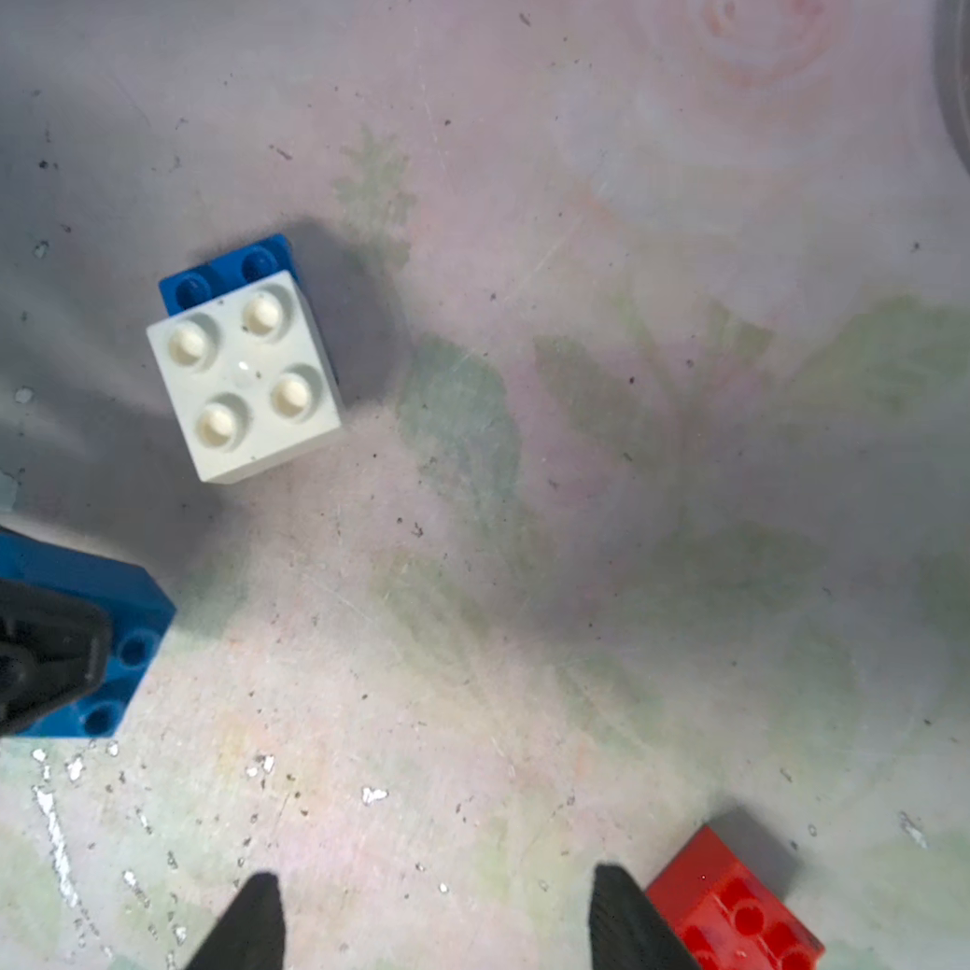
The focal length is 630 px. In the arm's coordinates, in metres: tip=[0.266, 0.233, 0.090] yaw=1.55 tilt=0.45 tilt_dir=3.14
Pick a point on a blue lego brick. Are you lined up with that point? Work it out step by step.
Blue lego brick: pixel (148, 611)
Spot straight below the gripper: (424, 724)
Offset right in the image ≈ -0.058 m
Offset up in the image ≈ 0.034 m
Image right, in the arm's axes = (cos(yaw), sin(yaw)) = (cos(1.55), sin(1.55)) = (0.021, 1.000)
Image up, in the arm's axes = (-sin(yaw), cos(yaw)) = (-1.000, 0.021)
Move = offset right * image right + offset up * image up = -0.058 * (0.021, 1.000) + 0.034 * (-1.000, 0.021) = (-0.035, -0.057) m
Target = tip + move = (0.266, 0.233) + (-0.035, -0.057) = (0.231, 0.176) m
Length of the move = sqrt((-0.035)^2 + (-0.057)^2) = 0.067 m
Lined up (within 0.02 m)? 0.067 >= 0.02, so no
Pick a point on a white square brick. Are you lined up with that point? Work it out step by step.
White square brick: pixel (242, 354)
Spot straight below the gripper: (424, 724)
Offset right in the image ≈ -0.039 m
Offset up in the image ≈ 0.084 m
Image right, in the arm's axes = (cos(yaw), sin(yaw)) = (cos(1.55), sin(1.55)) = (0.021, 1.000)
Image up, in the arm's axes = (-sin(yaw), cos(yaw)) = (-1.000, 0.021)
Move = offset right * image right + offset up * image up = -0.039 * (0.021, 1.000) + 0.084 * (-1.000, 0.021) = (-0.085, -0.037) m
Target = tip + move = (0.266, 0.233) + (-0.085, -0.037) = (0.181, 0.196) m
Length of the move = sqrt((-0.085)^2 + (-0.037)^2) = 0.093 m
Lined up (within 0.02 m)? 0.093 >= 0.02, so no
